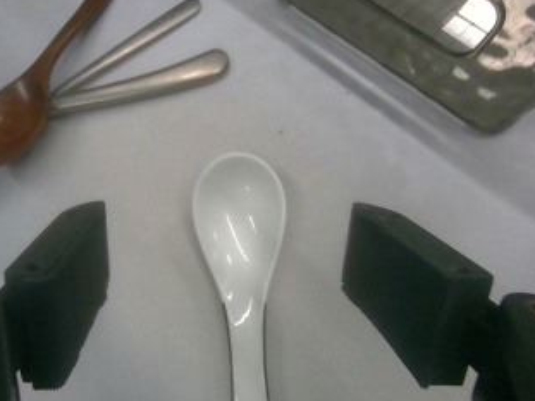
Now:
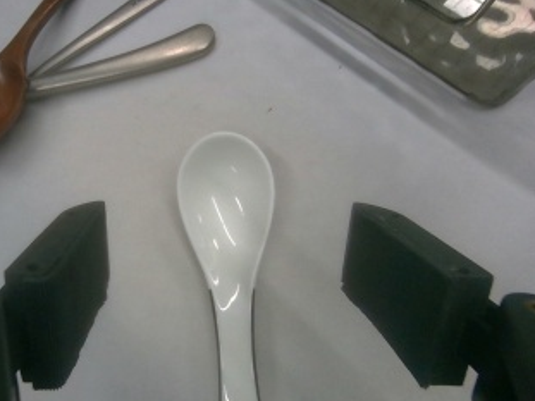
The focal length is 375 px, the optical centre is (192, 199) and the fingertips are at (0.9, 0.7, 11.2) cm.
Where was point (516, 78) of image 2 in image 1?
[515, 108]
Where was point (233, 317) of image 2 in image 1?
[245, 331]
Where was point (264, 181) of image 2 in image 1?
[276, 200]
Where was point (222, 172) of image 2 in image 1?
[236, 191]
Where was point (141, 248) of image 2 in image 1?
[156, 262]
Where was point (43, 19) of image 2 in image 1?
[66, 41]
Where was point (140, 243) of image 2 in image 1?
[155, 257]
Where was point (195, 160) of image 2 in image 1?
[210, 179]
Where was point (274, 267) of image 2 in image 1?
[285, 283]
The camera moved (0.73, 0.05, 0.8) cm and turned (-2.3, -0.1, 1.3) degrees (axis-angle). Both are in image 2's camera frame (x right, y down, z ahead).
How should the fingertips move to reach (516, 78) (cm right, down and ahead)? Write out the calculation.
In image 1: (515, 108)
Lens distortion: small
Without the rotation = (515, 108) rotated by (2.3, 0.1, -1.3) degrees = (517, 84)
Shift in y = 84 - 78 = 6 px, too small to triangulate
Depth ≈ 15.6 cm
Right of the camera = (x - centre x) * depth / focal length = (516 - 192) * 15.6 / 375 = 13.5 cm
Down from the camera = (y - centre y) * depth / focal length = (78 - 199) * 15.6 / 375 = -5.0 cm
Offset = (right, down, depth) - fingertips = (13.5, -5.0, 15.6) - (0.9, 0.7, 11.2) = (12.6, -5.7, 4.4) cm
Is that point where the fingertips would close? no
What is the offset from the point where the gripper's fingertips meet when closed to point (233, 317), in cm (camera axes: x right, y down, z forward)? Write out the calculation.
In image 1: (245, 331)
Lens distortion: small
Without the rotation = (245, 331) rotated by (2.3, 0.1, -1.3) degrees = (248, 313)
Shift in x = 248 - 233 = 15 px
Pixels from centre = 248 - 192 = 56 px
Depth = (focal length * move right - pixels from centre * move ahead) / shift = (375 * 0.73 - 56 * 0.8) / 15 = (273.75 - 44.8) / 15 = 228.95 / 15 = 15.3 cm
Right of the camera = (x - centre x) * depth / focal length = (233 - 192) * 15.3 / 375 = 1.7 cm
Down from the camera = (y - centre y) * depth / focal length = (317 - 199) * 15.3 / 375 = 4.8 cm
Offset = (right, down, depth) - fingertips = (1.7, 4.8, 15.3) - (0.9, 0.7, 11.2) = (0.8, 4.1, 4.1) cm
Is that point where the fingertips would close? no
